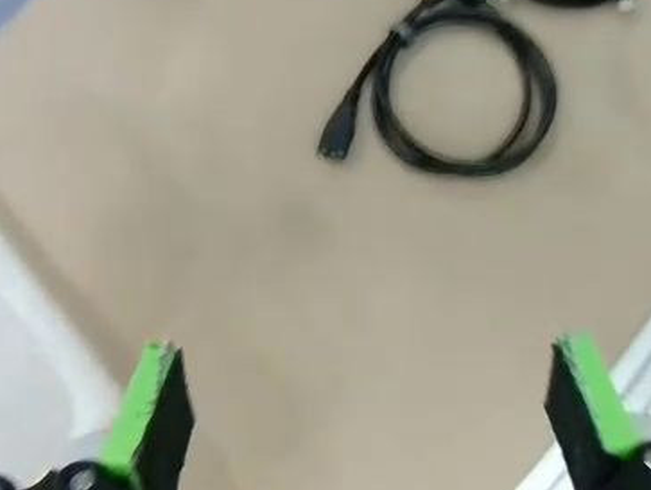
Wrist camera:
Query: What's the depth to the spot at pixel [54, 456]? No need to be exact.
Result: About 0.47m.
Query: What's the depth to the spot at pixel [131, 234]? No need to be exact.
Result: About 0.51m.
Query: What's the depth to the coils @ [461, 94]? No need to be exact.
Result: About 0.51m.
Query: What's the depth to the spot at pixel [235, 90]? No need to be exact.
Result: About 0.52m.
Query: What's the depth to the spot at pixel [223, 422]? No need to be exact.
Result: About 0.48m.
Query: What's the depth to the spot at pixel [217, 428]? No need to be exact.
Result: About 0.48m.
